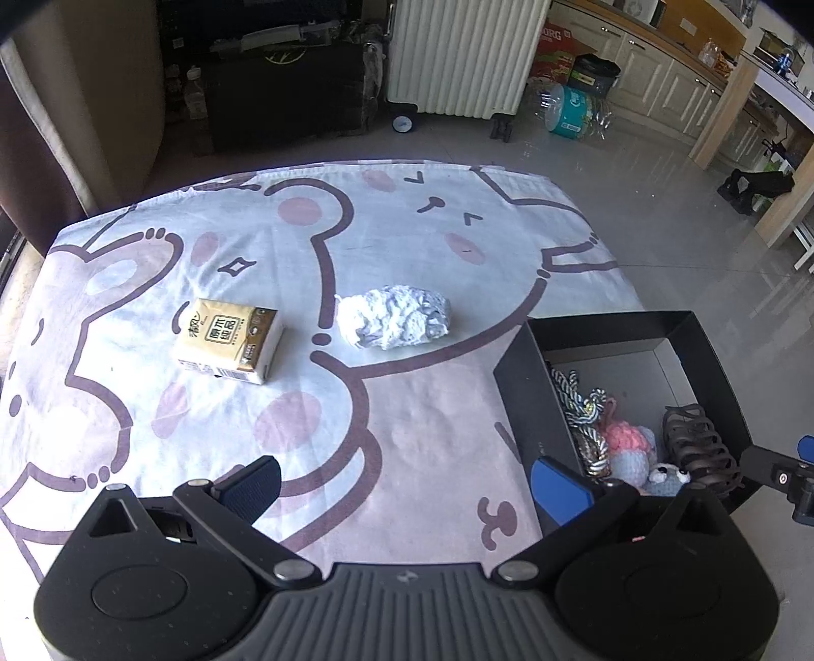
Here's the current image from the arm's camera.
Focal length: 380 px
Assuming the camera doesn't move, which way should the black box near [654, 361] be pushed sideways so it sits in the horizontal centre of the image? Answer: Left.
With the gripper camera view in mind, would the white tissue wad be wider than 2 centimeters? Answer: Yes.
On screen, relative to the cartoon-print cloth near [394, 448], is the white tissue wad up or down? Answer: Up.
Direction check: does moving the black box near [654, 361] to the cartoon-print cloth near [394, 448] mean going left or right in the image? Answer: Left.
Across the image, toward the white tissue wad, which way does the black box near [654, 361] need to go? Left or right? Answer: Left.
